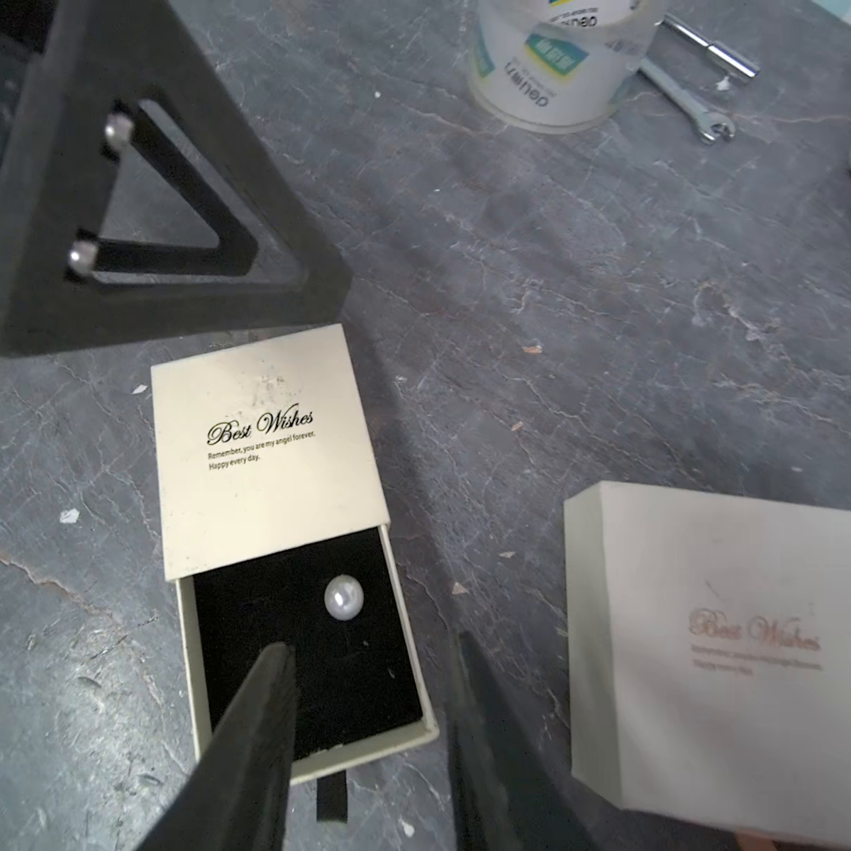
Q1. Sideways move to line up with the cream jewelry box at (269,483), please.
A1. Left by 1.4 inches.

Q2. Sideways move to line up with the pearl at (340,592), please.
A2. Left by 0.3 inches.

Q3. How far does the camera sit from the pearl at (340,592)?
A3. Around 6.8 inches.

Q4. By how much should the gripper move forward to bring its tips level with the cream jewelry box at (269,483)?
A4. Around 3.2 inches.

